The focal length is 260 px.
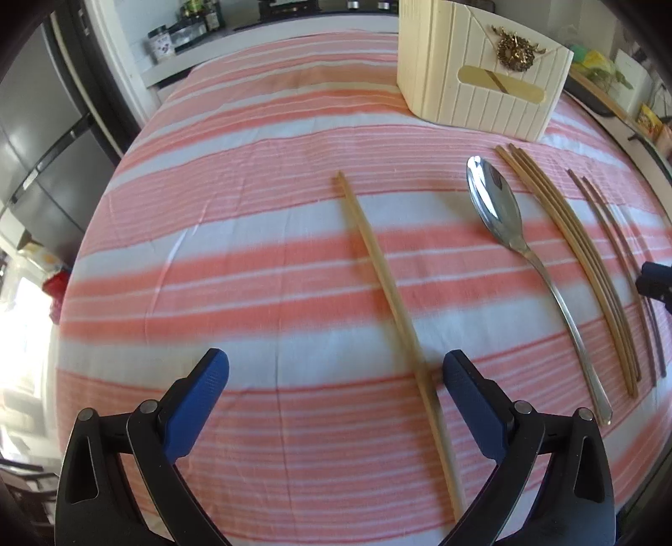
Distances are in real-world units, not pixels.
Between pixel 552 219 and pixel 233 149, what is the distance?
0.872 feet

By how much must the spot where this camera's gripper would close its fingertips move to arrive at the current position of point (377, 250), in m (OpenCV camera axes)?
(0.024, -0.049, 0.008)

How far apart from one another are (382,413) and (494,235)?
0.120 m

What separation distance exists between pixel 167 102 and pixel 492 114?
47.3 centimetres

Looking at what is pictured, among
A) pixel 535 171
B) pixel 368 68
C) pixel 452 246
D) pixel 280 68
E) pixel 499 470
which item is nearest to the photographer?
pixel 499 470

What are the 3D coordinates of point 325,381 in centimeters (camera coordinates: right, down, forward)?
(-0.4, 4.7, 11.0)

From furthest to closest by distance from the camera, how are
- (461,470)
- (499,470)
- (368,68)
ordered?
(368,68) → (461,470) → (499,470)

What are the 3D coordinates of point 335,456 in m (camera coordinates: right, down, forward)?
(0.001, 0.078, 0.094)

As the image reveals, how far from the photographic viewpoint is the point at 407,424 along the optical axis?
9.9cm

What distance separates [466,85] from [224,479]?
0.316 metres

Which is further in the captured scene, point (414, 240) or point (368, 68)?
point (368, 68)

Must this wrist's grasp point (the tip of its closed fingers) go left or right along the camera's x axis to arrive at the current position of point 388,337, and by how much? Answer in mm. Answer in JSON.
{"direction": "right", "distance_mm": 26}

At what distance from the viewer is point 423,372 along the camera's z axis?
4.28 inches

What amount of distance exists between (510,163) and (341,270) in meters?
0.174

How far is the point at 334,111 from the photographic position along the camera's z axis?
0.677ft

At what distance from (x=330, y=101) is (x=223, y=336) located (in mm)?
232

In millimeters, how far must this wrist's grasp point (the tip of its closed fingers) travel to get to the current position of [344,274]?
37

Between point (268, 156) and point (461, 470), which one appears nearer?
point (461, 470)

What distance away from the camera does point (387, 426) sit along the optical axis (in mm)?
99

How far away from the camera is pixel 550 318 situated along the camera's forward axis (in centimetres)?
11.2

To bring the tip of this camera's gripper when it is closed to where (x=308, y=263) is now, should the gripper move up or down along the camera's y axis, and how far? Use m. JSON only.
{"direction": "up", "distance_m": 0.042}

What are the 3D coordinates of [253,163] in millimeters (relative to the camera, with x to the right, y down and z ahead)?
(-62, -89, 180)

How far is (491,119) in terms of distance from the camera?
17.8cm

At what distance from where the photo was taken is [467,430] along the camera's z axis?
0.093 metres

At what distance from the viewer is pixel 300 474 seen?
9.0 centimetres

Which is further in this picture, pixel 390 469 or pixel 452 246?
pixel 452 246

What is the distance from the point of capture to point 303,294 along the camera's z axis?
5.10 inches
